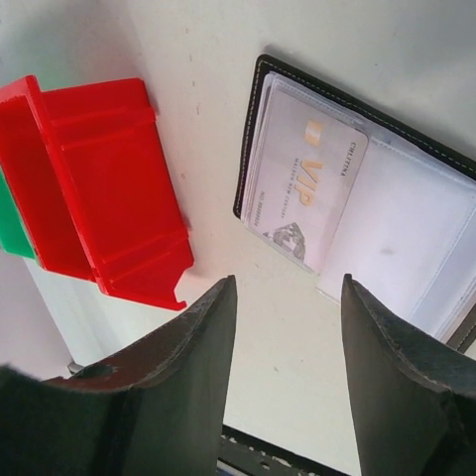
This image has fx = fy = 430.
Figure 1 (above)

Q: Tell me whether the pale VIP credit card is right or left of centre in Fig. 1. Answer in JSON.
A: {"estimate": "right"}
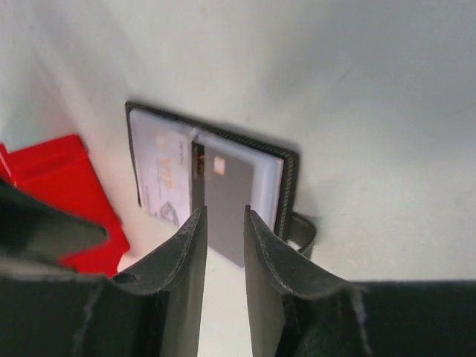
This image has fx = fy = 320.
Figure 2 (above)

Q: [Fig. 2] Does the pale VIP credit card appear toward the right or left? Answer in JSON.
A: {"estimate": "left"}
